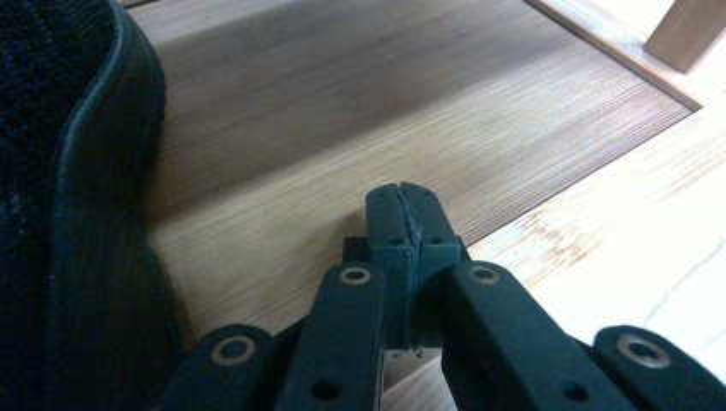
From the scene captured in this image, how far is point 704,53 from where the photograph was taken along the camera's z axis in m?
0.15

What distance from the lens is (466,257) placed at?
82 mm

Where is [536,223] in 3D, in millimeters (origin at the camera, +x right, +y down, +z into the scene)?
(57, 6, 123)

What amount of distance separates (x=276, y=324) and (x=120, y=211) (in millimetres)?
50

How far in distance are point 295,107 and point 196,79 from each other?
47 mm

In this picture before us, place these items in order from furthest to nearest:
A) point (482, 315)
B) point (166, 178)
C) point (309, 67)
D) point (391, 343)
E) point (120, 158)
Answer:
point (309, 67) > point (166, 178) > point (120, 158) > point (391, 343) > point (482, 315)

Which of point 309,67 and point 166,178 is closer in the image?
point 166,178

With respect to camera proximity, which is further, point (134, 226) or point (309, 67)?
point (309, 67)

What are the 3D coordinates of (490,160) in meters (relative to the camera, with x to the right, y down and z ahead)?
(0.045, -0.016, 0.132)

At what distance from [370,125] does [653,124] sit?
110mm

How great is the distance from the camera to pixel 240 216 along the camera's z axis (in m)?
0.12

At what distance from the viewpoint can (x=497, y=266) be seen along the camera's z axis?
0.07 metres

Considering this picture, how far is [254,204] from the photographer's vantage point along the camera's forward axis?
12.3 centimetres

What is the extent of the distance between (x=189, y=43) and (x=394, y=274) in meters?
0.16

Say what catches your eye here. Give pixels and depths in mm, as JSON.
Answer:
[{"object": "bottom shelf", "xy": [343, 110], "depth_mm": 146}]

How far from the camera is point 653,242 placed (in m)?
0.12

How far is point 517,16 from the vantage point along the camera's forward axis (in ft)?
0.59

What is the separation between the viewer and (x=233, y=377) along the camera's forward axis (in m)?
0.05
